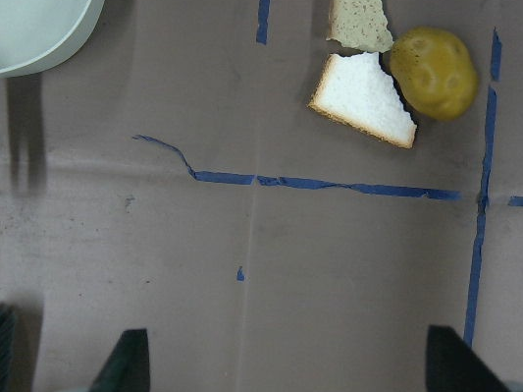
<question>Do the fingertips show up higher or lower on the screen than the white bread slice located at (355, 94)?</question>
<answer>lower</answer>
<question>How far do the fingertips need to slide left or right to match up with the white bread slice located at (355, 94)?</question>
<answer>right: 0.087 meters</answer>
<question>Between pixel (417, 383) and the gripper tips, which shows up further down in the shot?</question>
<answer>pixel (417, 383)</answer>
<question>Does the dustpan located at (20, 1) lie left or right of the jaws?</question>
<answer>left</answer>
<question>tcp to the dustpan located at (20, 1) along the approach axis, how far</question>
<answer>0.299 meters</answer>
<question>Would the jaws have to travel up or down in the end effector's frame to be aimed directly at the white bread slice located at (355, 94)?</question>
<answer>up</answer>
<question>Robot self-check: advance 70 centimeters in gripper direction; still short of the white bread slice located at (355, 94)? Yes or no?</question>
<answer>no</answer>
